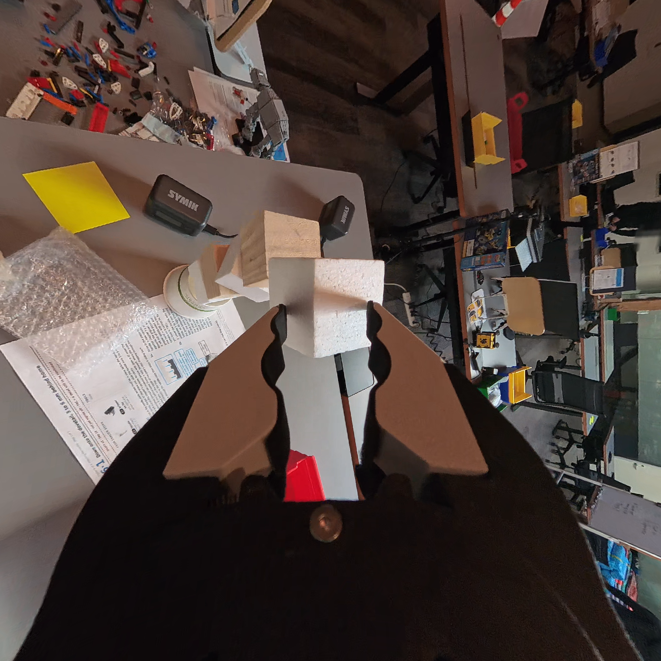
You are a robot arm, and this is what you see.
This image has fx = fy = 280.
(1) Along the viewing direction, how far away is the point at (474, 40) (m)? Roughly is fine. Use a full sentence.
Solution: The depth of the point at (474, 40) is 1.61 m.
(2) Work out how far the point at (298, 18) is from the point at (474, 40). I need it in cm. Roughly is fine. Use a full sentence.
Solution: The estimated distance from the point at (474, 40) to the point at (298, 18) is 109 cm.
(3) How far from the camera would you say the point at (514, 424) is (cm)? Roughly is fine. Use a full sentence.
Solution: Relative to the camera, the point at (514, 424) sits at a depth of 407 cm.
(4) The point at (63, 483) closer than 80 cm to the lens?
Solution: yes
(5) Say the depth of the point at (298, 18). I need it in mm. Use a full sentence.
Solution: The camera sees the point at (298, 18) at a depth of 1744 mm.
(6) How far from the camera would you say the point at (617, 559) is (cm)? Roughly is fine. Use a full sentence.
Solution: The point at (617, 559) has a depth from the camera of 365 cm.
